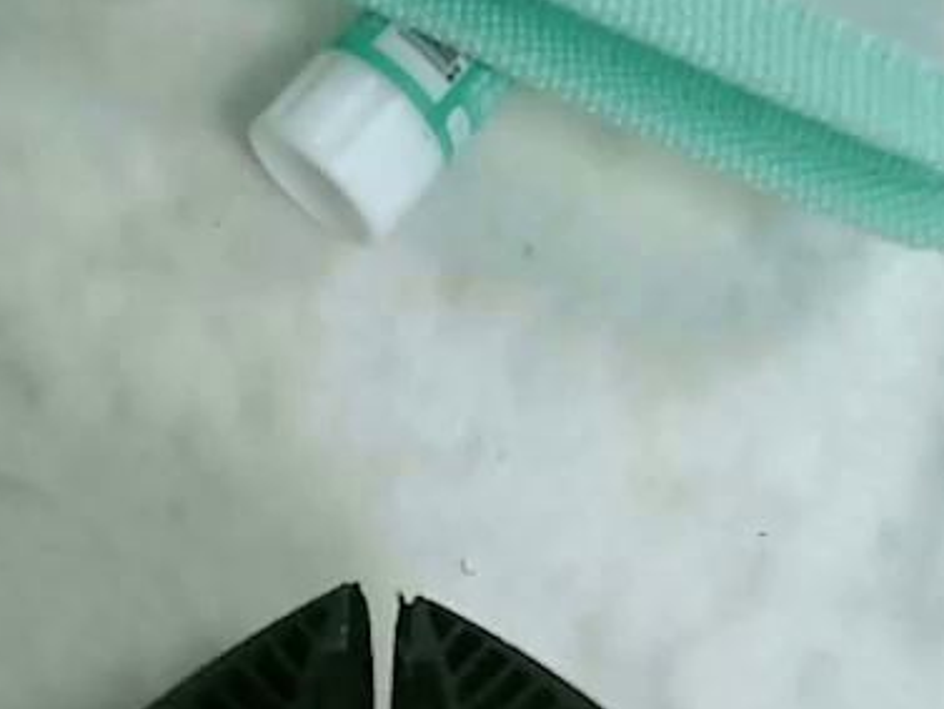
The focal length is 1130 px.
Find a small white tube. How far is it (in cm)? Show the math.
Location: (369, 116)
Edge pixels: (307, 63), (440, 174)
Apparent span = √((440 − 307)² + (174 − 63)²) = 173 px
Real span ≈ 2.0 cm
Depth = focal length × real span / apparent span = 1130 × 2.0 / 173 = 13.1 cm
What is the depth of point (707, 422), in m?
0.151
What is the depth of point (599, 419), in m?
0.149
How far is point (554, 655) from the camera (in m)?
0.148
